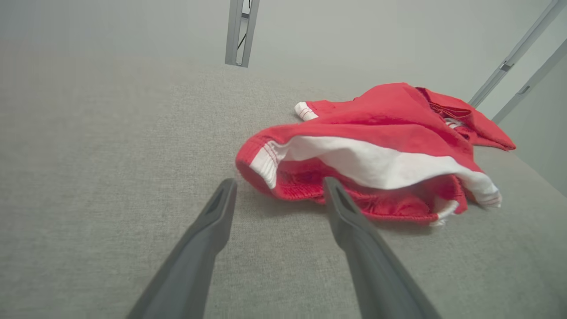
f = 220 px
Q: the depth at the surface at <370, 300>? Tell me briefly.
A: 0.058m.
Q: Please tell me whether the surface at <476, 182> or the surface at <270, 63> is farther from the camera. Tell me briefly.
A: the surface at <270, 63>
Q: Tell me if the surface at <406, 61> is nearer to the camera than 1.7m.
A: yes
